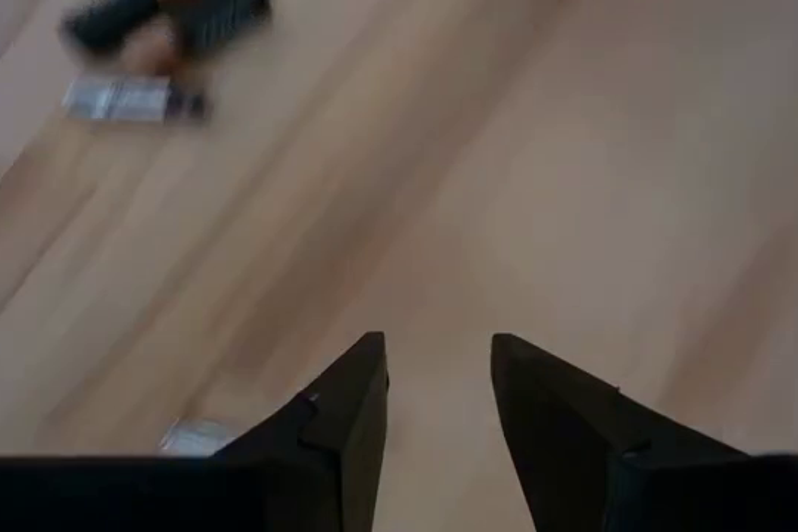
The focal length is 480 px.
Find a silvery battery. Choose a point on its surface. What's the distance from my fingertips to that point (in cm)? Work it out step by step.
Where the fingertips would meet: pixel (439, 354), depth: about 11.0 cm
Silvery battery: pixel (104, 98), depth: about 15.0 cm
Ahead = object depth - fingertip depth = 15.0 - 11.0 = 4.0 cm
Right of the fingertips: about -10.2 cm
Down from the fingertips: about -7.3 cm
Distance = sqrt(ahead^2 + right^2 + down^2) = sqrt(4.0^2 + (-10.2)^2 + (-7.3)^2) = 13.2 cm
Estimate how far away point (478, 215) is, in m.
0.165
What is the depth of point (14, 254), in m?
0.156
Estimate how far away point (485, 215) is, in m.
0.165
